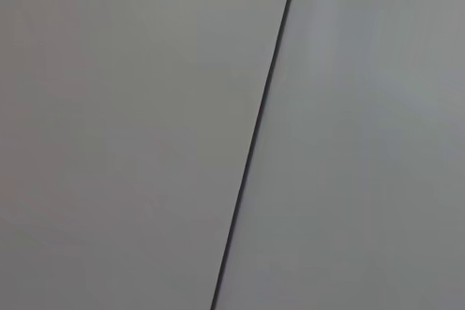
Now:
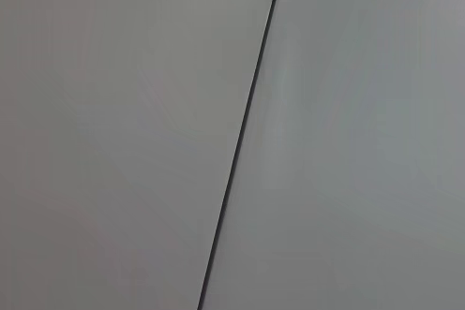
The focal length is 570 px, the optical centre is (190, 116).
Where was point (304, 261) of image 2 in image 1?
[347, 138]
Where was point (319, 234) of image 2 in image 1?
[364, 111]
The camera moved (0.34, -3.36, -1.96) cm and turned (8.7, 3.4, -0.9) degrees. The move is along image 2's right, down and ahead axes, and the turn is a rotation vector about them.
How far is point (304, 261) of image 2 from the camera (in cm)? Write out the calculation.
Same point in image 1: (347, 138)
Lens distortion: small
Corrected for the turn = (347, 138) rotated by (-8.7, -3.4, 0.9) degrees = (312, 227)
Parallax in y = 227 - 261 = -34 px
Pixels from centre = 227 - 116 = 111 px
Depth = (focal length * move down - pixels from centre * move ahead) / parallax = (570 * (-3.36) - 111 * (-1.96)) / (-34) = (-1915.2 - (-217.56)) / (-34) = -1697.64 / (-34) = 49.9 cm
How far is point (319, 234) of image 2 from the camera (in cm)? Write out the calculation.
Same point in image 1: (364, 111)
Lens distortion: small
Corrected for the turn = (364, 111) rotated by (-8.7, -3.4, 0.9) degrees = (329, 200)
Parallax in y = 200 - 234 = -34 px
Pixels from centre = 200 - 116 = 84 px
Depth = (focal length * move down - pixels from centre * move ahead) / parallax = (570 * (-3.36) - 84 * (-1.96)) / (-34) = (-1915.2 - (-164.64)) / (-34) = -1750.56 / (-34) = 51.5 cm
